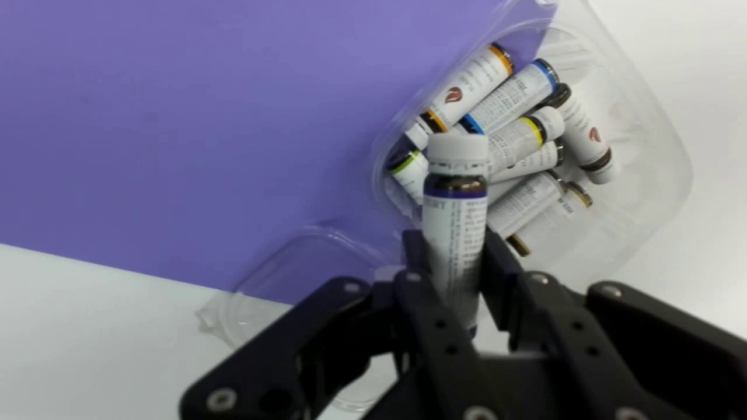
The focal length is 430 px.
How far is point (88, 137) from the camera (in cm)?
26.6
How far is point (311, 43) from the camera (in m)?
0.265
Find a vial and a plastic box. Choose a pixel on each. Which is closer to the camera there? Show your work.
Vial: pixel (454, 233), depth ≈ 15.4 cm
Plastic box: pixel (648, 186), depth ≈ 33.6 cm
Comparison: 15.4 < 33.6
Closer to the camera: vial
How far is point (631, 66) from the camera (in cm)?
29.8
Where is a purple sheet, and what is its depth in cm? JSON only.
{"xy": [175, 134], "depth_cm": 27.4}
